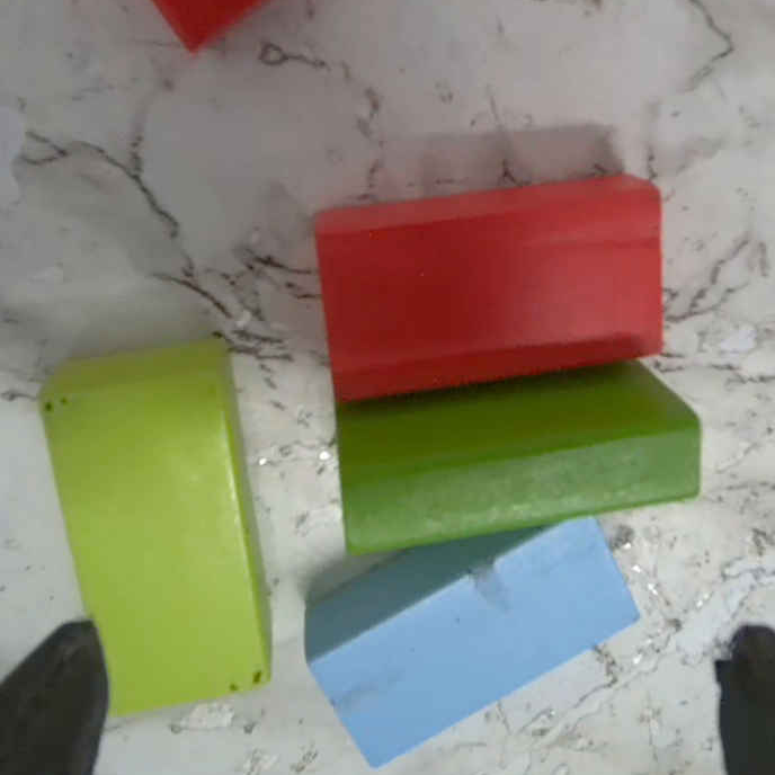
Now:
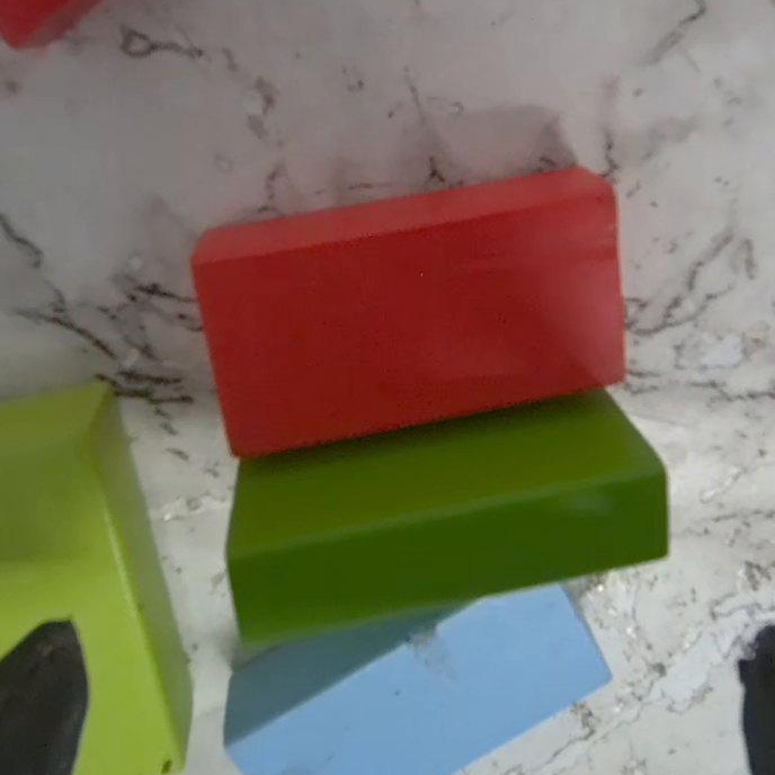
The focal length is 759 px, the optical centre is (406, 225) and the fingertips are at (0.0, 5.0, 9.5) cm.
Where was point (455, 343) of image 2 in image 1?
[520, 315]
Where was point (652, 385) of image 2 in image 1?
[678, 366]
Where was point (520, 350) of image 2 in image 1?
[574, 324]
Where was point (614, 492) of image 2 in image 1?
[650, 447]
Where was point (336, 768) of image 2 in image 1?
[400, 688]
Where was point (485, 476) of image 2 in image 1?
[547, 422]
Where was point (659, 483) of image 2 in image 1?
[693, 439]
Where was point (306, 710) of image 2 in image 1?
[380, 631]
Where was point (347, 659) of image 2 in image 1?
[417, 587]
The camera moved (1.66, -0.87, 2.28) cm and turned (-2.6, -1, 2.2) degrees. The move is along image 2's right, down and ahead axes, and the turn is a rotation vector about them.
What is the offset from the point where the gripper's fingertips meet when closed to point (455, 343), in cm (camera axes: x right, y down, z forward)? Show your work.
Same point in image 1: (520, 315)
Lens distortion: small
With the camera's turn undone = (520, 315) rotated by (2.6, 1, -2.2) degrees = (536, 276)
Parallax in x = 536 - 455 = 81 px
Pixels from centre = 536 - 406 = 130 px
Depth = (focal length * move right - pixels from centre * move ahead) / parallax = (759 * 1.66 - 130 * 2.28) / 81 = (1259.94 - 296.4) / 81 = 963.54 / 81 = 11.9 cm
Right of the camera: about 0.8 cm
Down from the camera: about 1.7 cm
From the fingertips = (right, down, depth) - fingertips = (0.8, 1.7, 11.9) - (0.0, 5.0, 9.5) = (0.8, -3.3, 2.4) cm
Between the fingers? no
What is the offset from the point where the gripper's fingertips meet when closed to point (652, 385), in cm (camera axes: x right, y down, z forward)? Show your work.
Same point in image 1: (678, 366)
Lens distortion: small
With the camera's turn undone = (678, 366) rotated by (2.6, 1, -2.2) degrees = (696, 321)
Parallax in y = 321 - 385 = -64 px
Pixels from centre = 321 - 225 = 96 px
Depth = (focal length * move down - pixels from centre * move ahead) / parallax = (759 * (-0.87) - 96 * 2.28) / (-64) = (-660.33 - 218.88) / (-64) = -879.21 / (-64) = 13.7 cm
Right of the camera: about 4.4 cm
Down from the camera: about 2.7 cm
From the fingertips = (right, down, depth) - fingertips = (4.4, 2.7, 13.7) - (0.0, 5.0, 9.5) = (4.4, -2.3, 4.2) cm
Between the fingers? no
